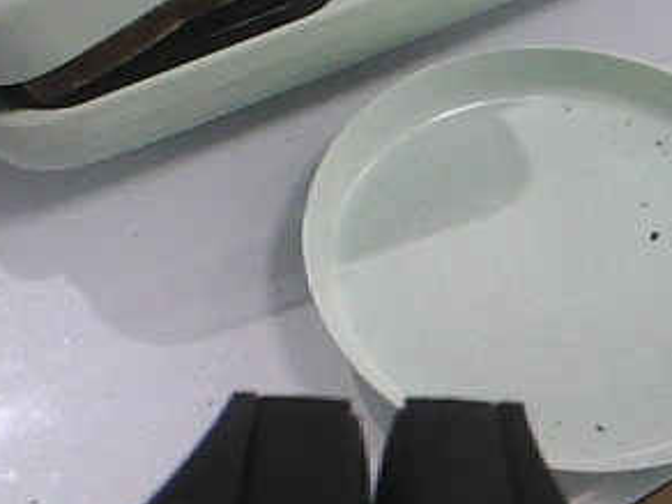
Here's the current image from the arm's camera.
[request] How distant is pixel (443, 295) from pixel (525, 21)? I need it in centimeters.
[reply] 15
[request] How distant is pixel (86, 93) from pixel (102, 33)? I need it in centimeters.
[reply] 3
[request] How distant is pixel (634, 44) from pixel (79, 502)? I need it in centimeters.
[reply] 29
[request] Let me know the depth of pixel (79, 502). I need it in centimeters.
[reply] 37
